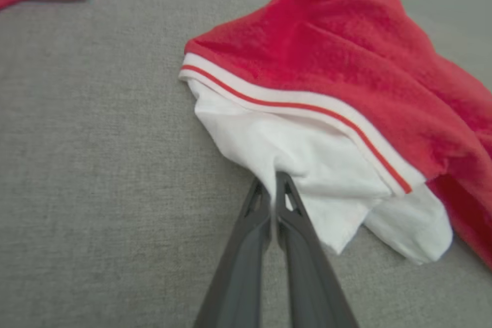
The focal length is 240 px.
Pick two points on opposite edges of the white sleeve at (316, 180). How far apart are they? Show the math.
Physical size ~ 15.7 cm
Endpoints: (194, 105), (440, 256)
Size in pixels = sqrt((440 - 194)**2 + (256 - 105)**2) = 289 px
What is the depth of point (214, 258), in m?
0.114
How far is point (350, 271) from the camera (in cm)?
13.2
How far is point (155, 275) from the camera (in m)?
0.105
